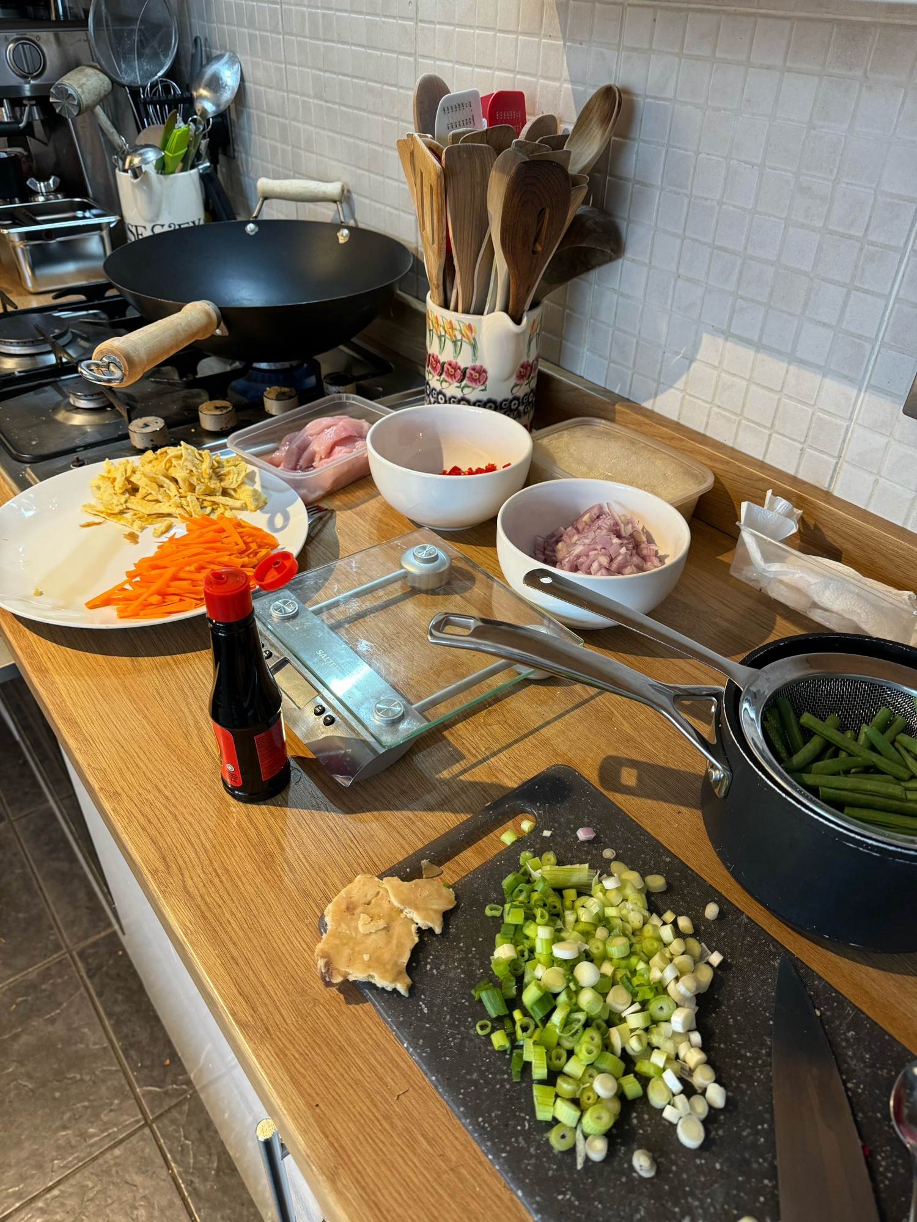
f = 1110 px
Prompt: In the real world, how wide is the soy sauce bottle in m? Answer in JSON.
Response: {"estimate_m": 0.042}

Prompt: Please determine how far apart the metal pan on hob near (249, 286) and the glass kitchen scale near (383, 650) are. Report lengths in m. Answer in JSON.
Response: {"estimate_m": 0.700}

Prompt: Distance of the glass kitchen scale from the lens in m? Answer in JSON.
Response: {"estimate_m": 0.868}

